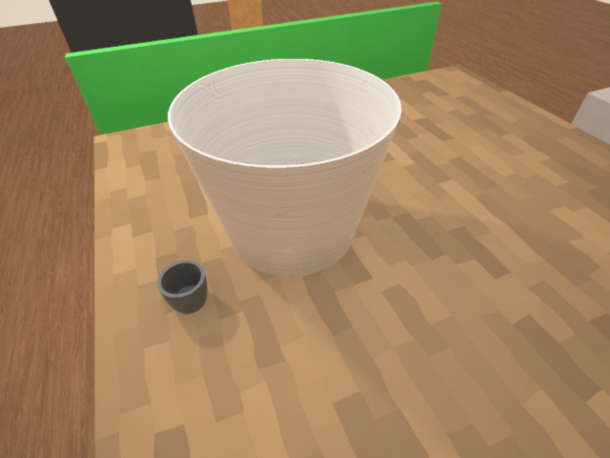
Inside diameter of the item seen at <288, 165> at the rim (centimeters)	23.4
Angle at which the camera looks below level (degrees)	44
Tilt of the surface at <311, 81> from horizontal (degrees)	80
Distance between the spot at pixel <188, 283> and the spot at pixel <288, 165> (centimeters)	22.5
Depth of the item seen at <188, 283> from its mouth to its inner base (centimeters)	3.6
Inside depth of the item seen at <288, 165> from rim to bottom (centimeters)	18.3
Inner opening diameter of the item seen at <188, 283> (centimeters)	4.3
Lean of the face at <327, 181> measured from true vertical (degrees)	10
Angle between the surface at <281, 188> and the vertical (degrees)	10
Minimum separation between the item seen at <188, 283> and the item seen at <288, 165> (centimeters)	4.7
